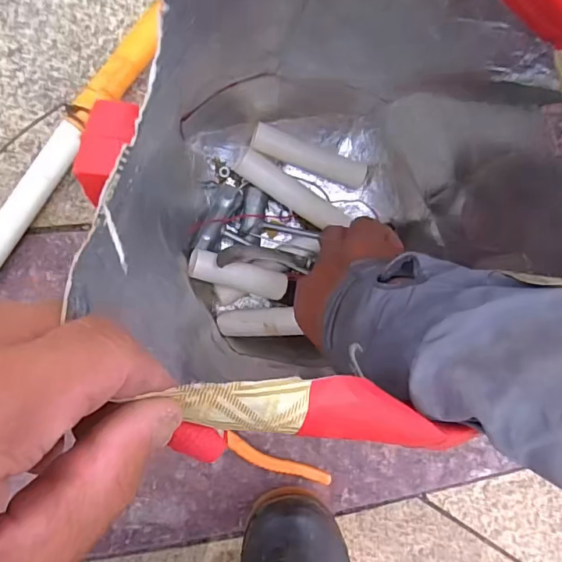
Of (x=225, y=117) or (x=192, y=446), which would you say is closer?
(x=192, y=446)

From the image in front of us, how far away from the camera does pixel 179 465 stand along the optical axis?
44.6 cm

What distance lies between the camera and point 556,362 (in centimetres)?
17.8

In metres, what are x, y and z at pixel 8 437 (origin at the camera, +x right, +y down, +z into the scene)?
(-0.055, 0.032, 0.097)

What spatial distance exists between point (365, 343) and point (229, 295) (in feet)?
0.66

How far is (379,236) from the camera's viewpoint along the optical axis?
326 mm

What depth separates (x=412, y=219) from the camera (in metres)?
0.42

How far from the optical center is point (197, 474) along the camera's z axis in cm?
44.7

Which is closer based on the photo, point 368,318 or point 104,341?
point 104,341

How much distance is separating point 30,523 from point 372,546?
44.0 centimetres

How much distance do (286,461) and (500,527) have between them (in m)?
0.24

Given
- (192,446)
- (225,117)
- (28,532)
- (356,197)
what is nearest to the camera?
(28,532)

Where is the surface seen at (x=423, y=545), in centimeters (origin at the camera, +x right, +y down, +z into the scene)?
(14.4, 26.6, 47.9)

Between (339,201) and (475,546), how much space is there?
37.8 cm

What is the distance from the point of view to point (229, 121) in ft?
1.40

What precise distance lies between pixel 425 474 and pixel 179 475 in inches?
9.64

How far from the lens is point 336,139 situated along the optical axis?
454mm

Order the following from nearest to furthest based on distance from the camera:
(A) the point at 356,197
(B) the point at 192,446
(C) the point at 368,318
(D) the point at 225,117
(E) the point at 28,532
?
1. (E) the point at 28,532
2. (B) the point at 192,446
3. (C) the point at 368,318
4. (D) the point at 225,117
5. (A) the point at 356,197

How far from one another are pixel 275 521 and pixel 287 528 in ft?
0.04

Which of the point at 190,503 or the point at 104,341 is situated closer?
the point at 104,341

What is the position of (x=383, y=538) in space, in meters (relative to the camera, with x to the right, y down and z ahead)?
(0.102, 0.256, 0.473)

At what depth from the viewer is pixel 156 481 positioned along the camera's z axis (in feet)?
1.46

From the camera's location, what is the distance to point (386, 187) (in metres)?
0.44
